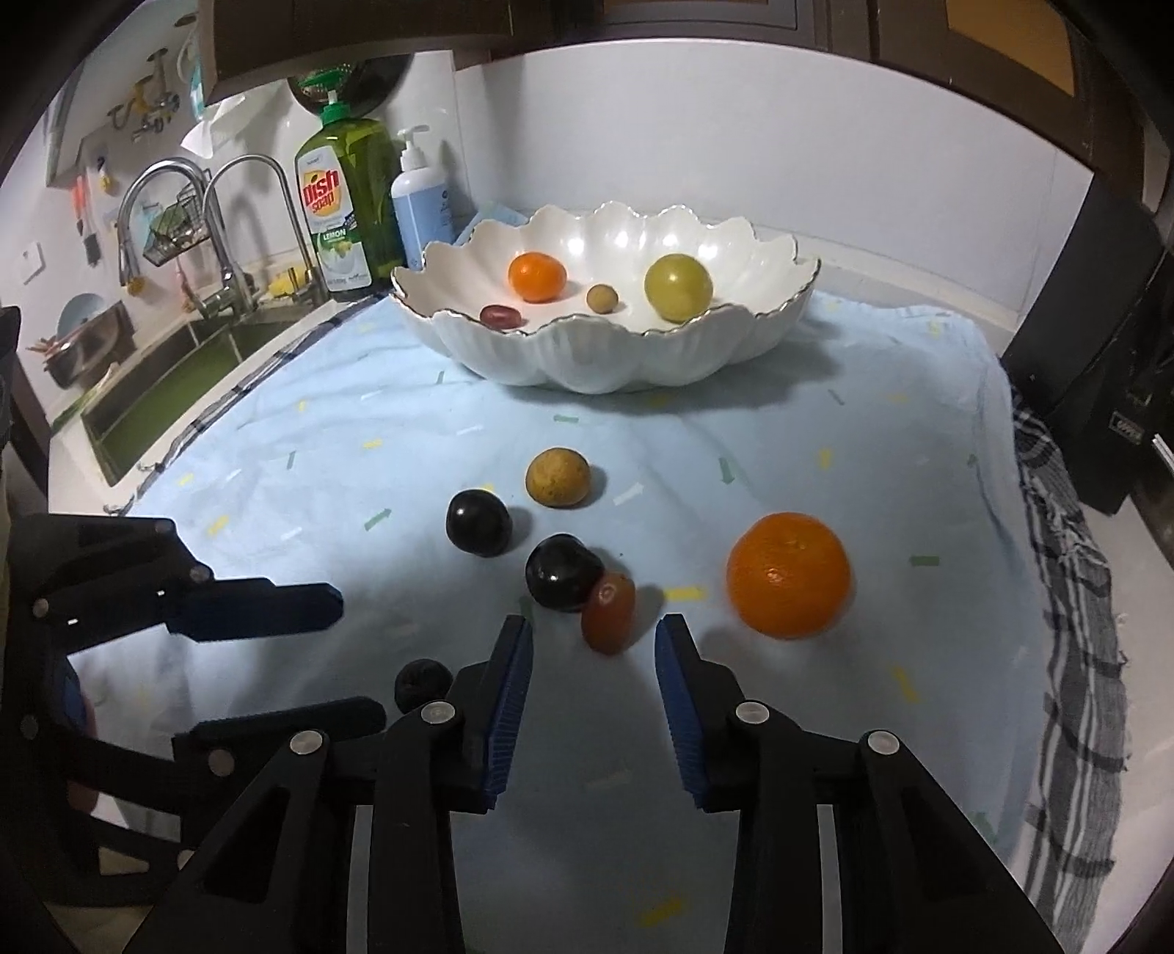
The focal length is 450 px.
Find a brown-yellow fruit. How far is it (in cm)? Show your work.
Location: (560, 472)
Edges: (525, 477), (590, 477)
Size in pixels = 590 − 525 = 65 px
True size ≈ 2.7 cm
Depth = focal length × true size ÷ size in pixels = 450 × 2.7 ÷ 65 = 18.7 cm
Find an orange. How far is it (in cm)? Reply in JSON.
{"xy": [789, 574], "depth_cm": 13.2}
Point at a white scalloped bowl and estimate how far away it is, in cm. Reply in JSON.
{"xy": [564, 346], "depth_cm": 18.2}
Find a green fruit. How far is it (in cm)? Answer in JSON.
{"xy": [679, 286], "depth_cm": 26.9}
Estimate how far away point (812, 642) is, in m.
0.142
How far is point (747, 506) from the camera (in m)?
0.186
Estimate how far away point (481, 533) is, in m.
0.170
